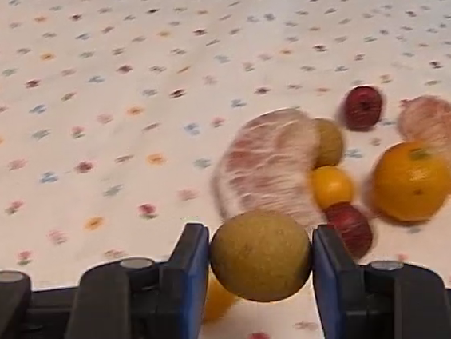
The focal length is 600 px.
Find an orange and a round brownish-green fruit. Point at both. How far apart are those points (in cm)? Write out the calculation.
Orange: pixel (409, 178), depth ≈ 26.5 cm
Round brownish-green fruit: pixel (259, 254), depth ≈ 14.4 cm
Gap in the image plane ≈ 6.8 cm
Depth gap = 26.5 − 14.4 = 12.1 cm
Distance = √(gap in the image plane² + depth gap²) = √(6.8² + 12.1²) = 13.9 cm
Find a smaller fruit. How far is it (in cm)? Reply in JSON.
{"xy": [365, 102], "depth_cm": 33.1}
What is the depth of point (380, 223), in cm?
27.5
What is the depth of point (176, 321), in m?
0.101
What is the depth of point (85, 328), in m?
0.079
